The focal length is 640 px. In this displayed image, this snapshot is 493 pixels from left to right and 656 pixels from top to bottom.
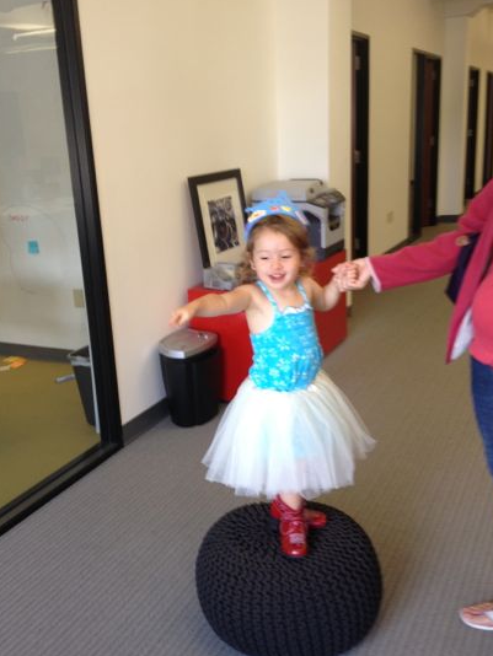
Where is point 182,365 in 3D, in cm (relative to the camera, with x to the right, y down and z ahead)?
(-32, 19, 322)

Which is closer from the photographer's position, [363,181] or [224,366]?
[224,366]

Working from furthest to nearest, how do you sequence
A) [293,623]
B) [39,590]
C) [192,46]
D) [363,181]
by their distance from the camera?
1. [363,181]
2. [192,46]
3. [39,590]
4. [293,623]

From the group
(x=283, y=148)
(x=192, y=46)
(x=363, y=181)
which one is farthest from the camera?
(x=363, y=181)

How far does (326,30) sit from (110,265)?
241cm

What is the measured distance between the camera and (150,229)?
3289mm

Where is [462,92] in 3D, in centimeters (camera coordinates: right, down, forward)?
(285, -310, 851)

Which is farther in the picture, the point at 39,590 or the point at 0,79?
the point at 0,79

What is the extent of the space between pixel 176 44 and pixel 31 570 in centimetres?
262

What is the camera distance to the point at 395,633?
1931 mm

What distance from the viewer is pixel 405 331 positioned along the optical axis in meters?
4.84

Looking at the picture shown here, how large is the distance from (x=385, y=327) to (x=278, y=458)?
10.9 feet

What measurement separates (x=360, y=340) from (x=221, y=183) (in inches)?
62.4

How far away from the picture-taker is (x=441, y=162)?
884 centimetres

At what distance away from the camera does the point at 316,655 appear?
69.8 inches

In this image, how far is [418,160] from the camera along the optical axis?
26.8 feet

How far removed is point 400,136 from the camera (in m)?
7.13

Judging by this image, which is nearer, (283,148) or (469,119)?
(283,148)

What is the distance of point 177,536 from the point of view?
7.99 ft

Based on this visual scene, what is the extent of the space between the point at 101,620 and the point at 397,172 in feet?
20.3

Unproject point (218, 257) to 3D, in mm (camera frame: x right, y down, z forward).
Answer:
(-166, -415, 3769)

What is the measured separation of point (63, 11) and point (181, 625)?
7.82 feet

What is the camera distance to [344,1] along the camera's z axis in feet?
14.8
